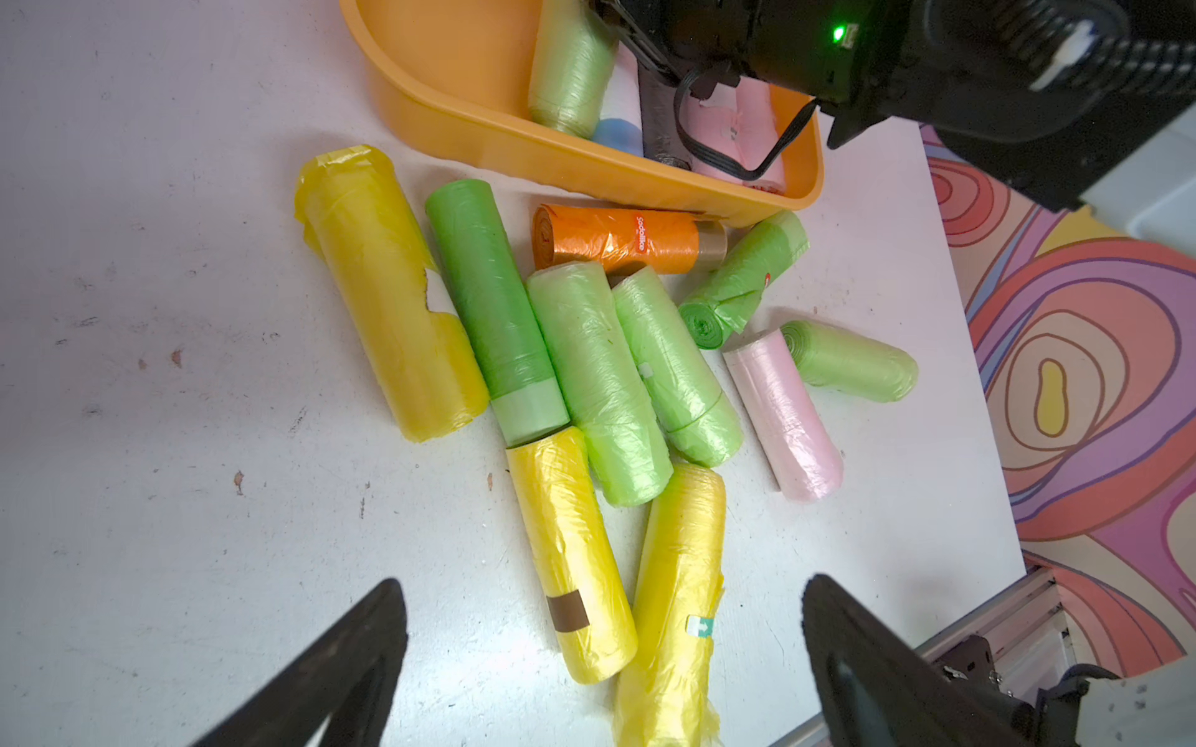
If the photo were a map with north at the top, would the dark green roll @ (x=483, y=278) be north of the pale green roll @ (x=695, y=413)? yes
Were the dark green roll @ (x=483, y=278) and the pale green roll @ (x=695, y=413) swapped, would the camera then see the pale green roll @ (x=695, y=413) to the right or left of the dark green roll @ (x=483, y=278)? left
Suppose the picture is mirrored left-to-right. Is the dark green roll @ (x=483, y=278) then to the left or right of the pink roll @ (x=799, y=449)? right
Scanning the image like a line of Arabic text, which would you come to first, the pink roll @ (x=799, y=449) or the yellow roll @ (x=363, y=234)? the pink roll
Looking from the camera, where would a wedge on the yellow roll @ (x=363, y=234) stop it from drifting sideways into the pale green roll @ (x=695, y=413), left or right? right
